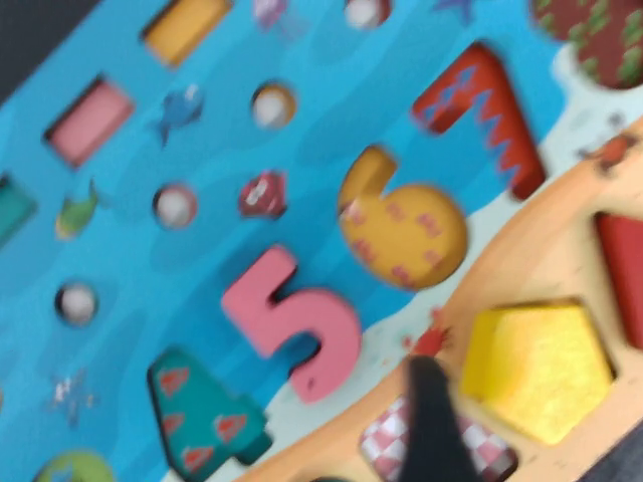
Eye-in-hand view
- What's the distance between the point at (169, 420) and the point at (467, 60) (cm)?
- Looks like 11.8 centimeters.
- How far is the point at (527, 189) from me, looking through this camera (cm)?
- 15.1 centimeters or so.
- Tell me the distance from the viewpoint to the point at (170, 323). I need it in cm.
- Its depth is about 15.5 centimeters.
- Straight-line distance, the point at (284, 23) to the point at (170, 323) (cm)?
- Close to 8.0 centimeters.
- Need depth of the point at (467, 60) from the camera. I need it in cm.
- Looks like 15.1 centimeters.
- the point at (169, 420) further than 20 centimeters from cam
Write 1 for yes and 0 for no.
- 0
